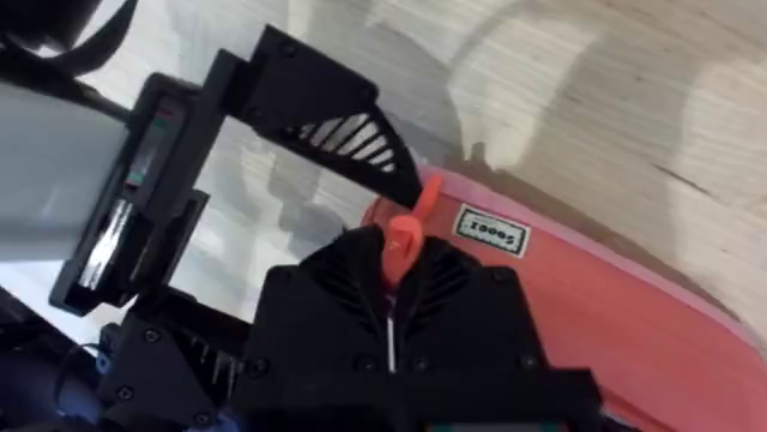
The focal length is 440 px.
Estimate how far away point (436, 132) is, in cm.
27.1
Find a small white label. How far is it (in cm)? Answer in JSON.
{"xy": [501, 233], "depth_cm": 21.9}
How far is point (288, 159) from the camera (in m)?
0.318
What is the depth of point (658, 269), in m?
0.248
